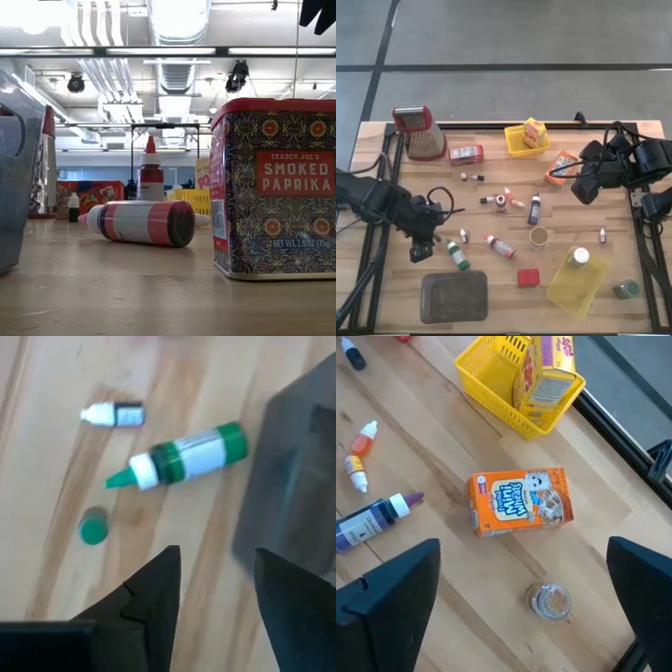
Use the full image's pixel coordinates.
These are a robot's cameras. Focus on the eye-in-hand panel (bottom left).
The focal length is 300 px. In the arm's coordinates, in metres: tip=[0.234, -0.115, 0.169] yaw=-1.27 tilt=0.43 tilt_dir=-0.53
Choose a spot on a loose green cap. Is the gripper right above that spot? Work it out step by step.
Loose green cap: pixel (91, 527)
Where the gripper would land: (141, 517)
Offset right in the image ≈ -0.042 m
Offset up in the image ≈ -0.002 m
Image right, in the arm's axes = (cos(yaw), sin(yaw)) = (cos(-1.27), sin(-1.27)) = (0.296, -0.955)
Image up, in the arm's axes = (-sin(yaw), cos(yaw)) = (0.955, 0.296)
Move = offset right × image right + offset up × image up = -0.042 × (0.296, -0.955) + (-0.002) × (0.955, 0.296) = (-0.014, 0.040) m
New position = tip + move = (0.234, -0.115) + (-0.014, 0.040) = (0.220, -0.075) m
Length of the move = √((-0.014)² + 0.040²) = 0.042 m
Lined up (within 0.02 m)? 0.042 ≥ 0.02, so no
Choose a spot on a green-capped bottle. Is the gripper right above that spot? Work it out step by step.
Green-capped bottle: pixel (179, 455)
Where the gripper would land: (141, 517)
Offset right in the image ≈ 0.024 m
Offset up in the image ≈ 0.051 m
Image right, in the arm's axes = (cos(yaw), sin(yaw)) = (cos(-1.27), sin(-1.27)) = (0.296, -0.955)
Image up, in the arm's axes = (-sin(yaw), cos(yaw)) = (0.955, 0.296)
Move = offset right × image right + offset up × image up = 0.024 × (0.296, -0.955) + 0.051 × (0.955, 0.296) = (0.056, -0.008) m
New position = tip + move = (0.234, -0.115) + (0.056, -0.008) = (0.290, -0.123) m
Length of the move = √(0.056² + (-0.008)²) = 0.057 m
Lined up (within 0.02 m)? 0.057 ≥ 0.02, so no
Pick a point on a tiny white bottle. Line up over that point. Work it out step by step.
Tiny white bottle: pixel (114, 414)
Where the gripper would land: (141, 517)
Offset right in the image ≈ -0.023 m
Offset up in the image ≈ 0.084 m
Image right, in the arm's axes = (cos(yaw), sin(yaw)) = (cos(-1.27), sin(-1.27)) = (0.296, -0.955)
Image up, in the arm's axes = (-sin(yaw), cos(yaw)) = (0.955, 0.296)
Move = offset right × image right + offset up × image up = -0.023 × (0.296, -0.955) + 0.084 × (0.955, 0.296) = (0.073, 0.047) m
New position = tip + move = (0.234, -0.115) + (0.073, 0.047) = (0.307, -0.068) m
Length of the move = √(0.073² + 0.047²) = 0.087 m
Lined up already (within 0.02 m)? 0.087 ≥ 0.02, so no
